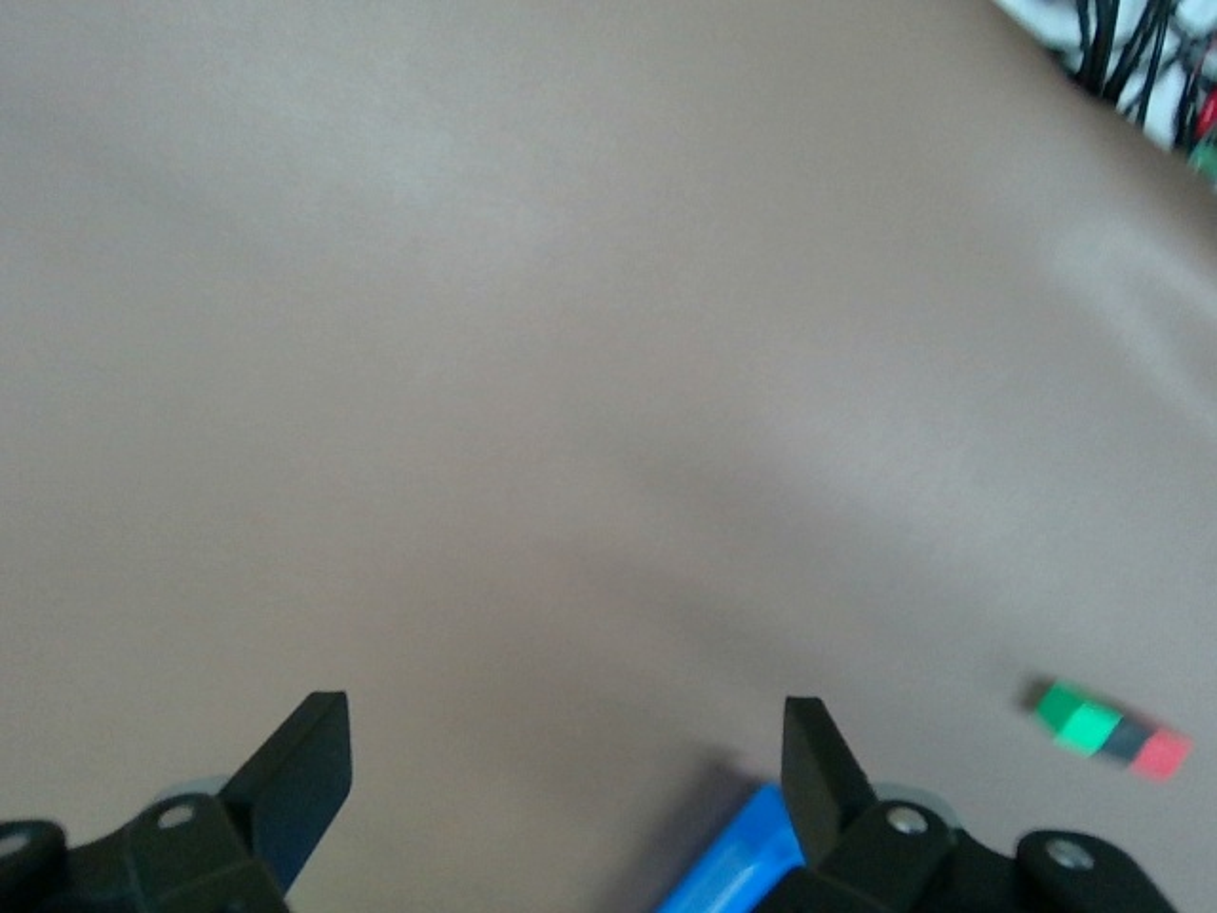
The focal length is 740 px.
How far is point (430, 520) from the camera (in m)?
0.524
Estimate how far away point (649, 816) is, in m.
0.589
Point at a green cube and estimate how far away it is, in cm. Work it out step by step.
Pixel: (1079, 721)
Edge pixels: (1061, 742), (1089, 694)
Size in the image = √((1089 - 1061)² + (742 - 694)²) = 56 px
Real size ≈ 4.3 cm
Depth = focal length · real size / size in the image = 740 · 4.3 / 56 = 56.8 cm
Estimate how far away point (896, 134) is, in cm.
48.7
